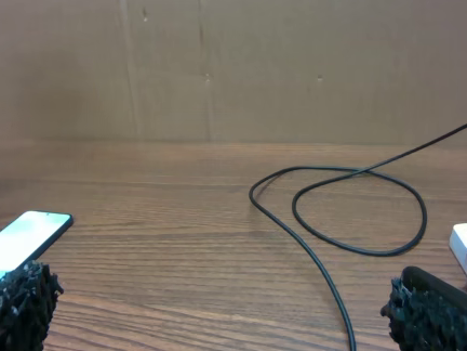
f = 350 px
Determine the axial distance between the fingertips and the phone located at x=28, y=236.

About 26.0 cm

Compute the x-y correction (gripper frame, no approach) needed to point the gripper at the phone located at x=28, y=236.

Left 23.8 cm, down 18.8 cm

